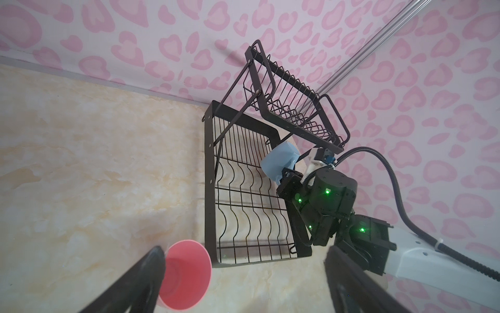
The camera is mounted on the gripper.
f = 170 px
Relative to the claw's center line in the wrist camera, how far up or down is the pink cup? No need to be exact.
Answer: 21 cm down
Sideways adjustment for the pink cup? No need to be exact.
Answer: 10 cm left
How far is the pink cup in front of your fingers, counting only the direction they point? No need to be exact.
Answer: 12 cm
